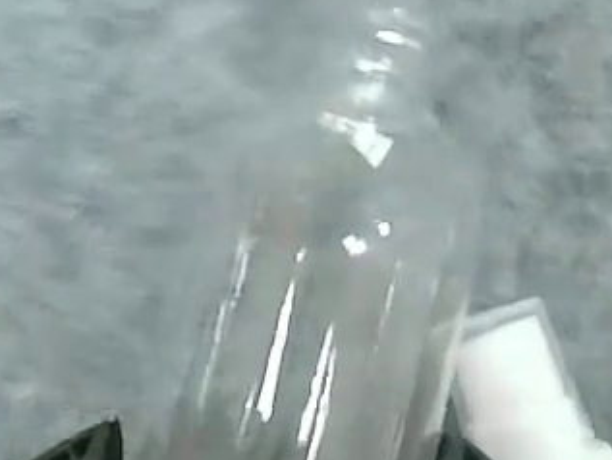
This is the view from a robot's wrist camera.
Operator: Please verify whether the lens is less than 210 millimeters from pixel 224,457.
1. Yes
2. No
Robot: 1
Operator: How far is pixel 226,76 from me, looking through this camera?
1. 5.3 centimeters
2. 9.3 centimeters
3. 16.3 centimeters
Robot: 3
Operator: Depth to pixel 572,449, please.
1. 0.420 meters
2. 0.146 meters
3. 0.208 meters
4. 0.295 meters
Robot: 2
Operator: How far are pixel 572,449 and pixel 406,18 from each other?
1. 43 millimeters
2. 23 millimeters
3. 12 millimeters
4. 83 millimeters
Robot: 4
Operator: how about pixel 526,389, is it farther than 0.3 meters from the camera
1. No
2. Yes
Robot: 1
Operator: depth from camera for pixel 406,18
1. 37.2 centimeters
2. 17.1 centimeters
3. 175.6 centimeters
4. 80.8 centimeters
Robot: 2
